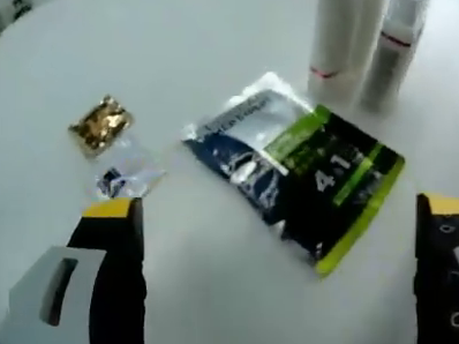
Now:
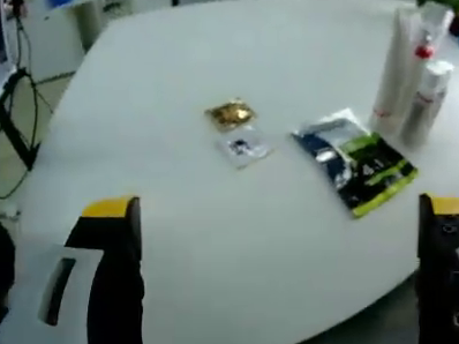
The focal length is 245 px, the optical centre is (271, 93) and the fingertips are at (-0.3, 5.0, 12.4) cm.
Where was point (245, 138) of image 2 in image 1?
[117, 165]
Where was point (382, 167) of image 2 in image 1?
[347, 169]
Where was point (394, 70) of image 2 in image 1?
[339, 0]
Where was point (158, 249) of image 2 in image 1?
out of view
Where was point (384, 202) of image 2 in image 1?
[363, 231]
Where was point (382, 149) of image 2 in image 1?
[340, 133]
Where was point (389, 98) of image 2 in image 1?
[335, 48]
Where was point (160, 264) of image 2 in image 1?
out of view
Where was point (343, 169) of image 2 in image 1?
[279, 189]
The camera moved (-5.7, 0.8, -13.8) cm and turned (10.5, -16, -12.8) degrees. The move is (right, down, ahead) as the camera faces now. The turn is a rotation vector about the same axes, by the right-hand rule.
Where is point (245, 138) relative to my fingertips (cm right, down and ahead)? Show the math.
In image 1: (117, 165)
Lens distortion: too large to triangulate
Depth ≈ 32.8 cm
Right of the camera = (x − centre x) × depth ÷ focal length = (245 − 271) × 32.8 ÷ 245 = -3.5 cm
Down from the camera = (y − centre y) × depth ÷ focal length = (138 − 93) × 32.8 ÷ 245 = 6.0 cm
Offset = (right, down, depth) − fingertips = (-3.5, 6.0, 32.8) − (-0.3, 5.0, 12.4) = (-3.2, 1.0, 20.4) cm
Between the fingers? no
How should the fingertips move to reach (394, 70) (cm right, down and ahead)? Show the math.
In image 1: (339, 0)
Lens distortion: too large to triangulate
Depth ≈ 28.7 cm
Right of the camera ≈ 16.0 cm
Down from the camera ≈ -3.0 cm
Offset = (right, down, depth) − fingertips = (16.0, -3.0, 28.7) − (-0.3, 5.0, 12.4) = (16.3, -8.0, 16.3) cm
Between the fingers? no
